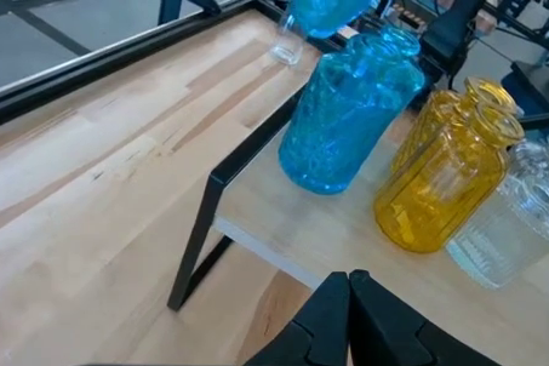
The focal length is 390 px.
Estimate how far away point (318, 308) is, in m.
0.08
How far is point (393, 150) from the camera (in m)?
0.38
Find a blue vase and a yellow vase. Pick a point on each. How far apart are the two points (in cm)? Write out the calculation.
Blue vase: at (365, 84), depth ~ 25.4 cm
Yellow vase: at (449, 177), depth ~ 25.8 cm
Gap in the image plane ~ 8.2 cm
Depth gap = 25.8 - 25.4 = 0.4 cm
Distance = sqrt(gap in the image plane**2 + depth gap**2) = sqrt(8.2**2 + 0.4**2) = 8.2 cm
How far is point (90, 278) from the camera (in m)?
0.34
